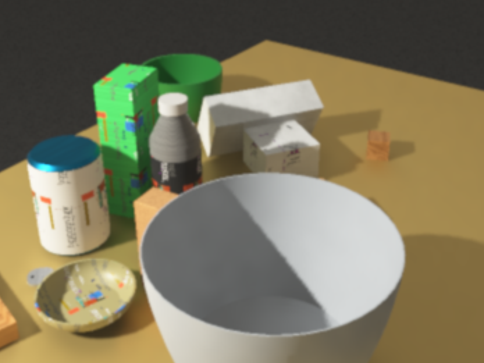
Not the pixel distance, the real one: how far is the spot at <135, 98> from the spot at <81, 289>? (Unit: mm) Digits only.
201
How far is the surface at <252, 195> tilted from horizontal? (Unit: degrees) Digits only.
83
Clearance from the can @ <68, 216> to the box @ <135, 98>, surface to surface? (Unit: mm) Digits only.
16
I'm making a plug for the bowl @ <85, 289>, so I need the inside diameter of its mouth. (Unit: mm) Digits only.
88
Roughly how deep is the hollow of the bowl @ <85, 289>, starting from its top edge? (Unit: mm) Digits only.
19
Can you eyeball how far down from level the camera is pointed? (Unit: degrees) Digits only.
32
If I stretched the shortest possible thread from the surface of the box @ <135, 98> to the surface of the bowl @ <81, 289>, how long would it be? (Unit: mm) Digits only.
104
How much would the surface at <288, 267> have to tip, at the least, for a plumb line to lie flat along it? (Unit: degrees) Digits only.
17
